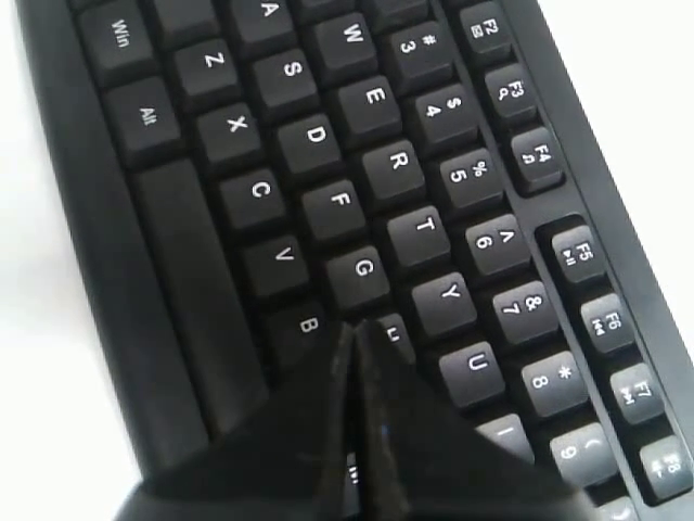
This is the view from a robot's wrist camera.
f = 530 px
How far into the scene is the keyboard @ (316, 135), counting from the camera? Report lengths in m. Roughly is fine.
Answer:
I'd estimate 0.14 m.
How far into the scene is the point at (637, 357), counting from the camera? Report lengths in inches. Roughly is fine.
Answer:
The point at (637, 357) sits about 5 in away.
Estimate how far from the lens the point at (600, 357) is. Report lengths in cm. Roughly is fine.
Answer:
The point at (600, 357) sits about 14 cm away.
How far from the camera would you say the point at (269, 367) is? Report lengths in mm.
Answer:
The depth is 136 mm.
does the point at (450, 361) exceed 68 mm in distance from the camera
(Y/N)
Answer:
Y.
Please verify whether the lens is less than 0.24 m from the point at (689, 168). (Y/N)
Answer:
Y.
